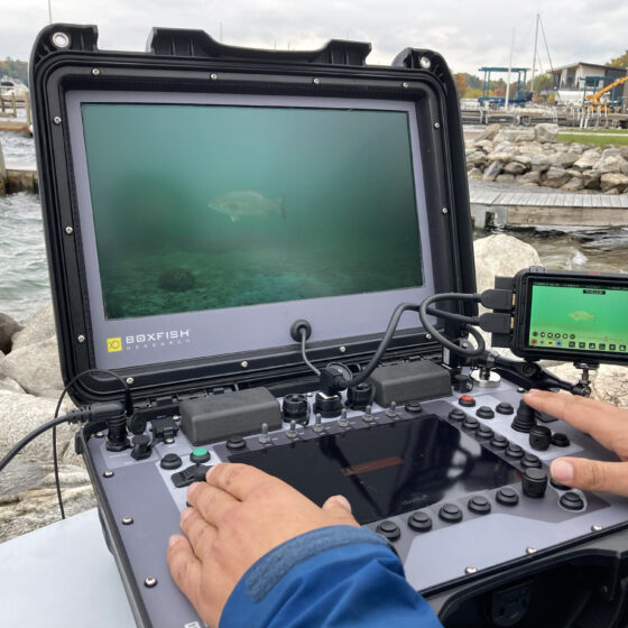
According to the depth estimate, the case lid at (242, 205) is ninety-six centimetres from the camera.
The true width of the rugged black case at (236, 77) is forty-three centimetres.
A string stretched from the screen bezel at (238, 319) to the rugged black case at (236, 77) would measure twenty-five centimetres.
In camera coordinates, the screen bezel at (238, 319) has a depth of ninety-six centimetres.
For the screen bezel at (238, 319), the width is thirty-eight centimetres.
